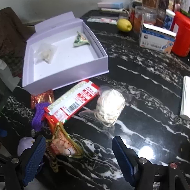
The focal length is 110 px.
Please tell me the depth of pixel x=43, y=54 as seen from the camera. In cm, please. 34.2 centimeters
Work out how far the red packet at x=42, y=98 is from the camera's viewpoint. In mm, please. 269 millimeters
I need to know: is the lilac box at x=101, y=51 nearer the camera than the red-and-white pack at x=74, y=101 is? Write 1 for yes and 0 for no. 0
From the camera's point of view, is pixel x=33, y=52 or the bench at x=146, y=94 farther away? pixel x=33, y=52
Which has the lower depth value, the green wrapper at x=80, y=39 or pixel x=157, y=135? pixel x=157, y=135
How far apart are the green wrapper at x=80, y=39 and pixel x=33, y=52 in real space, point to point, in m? 0.182 meters
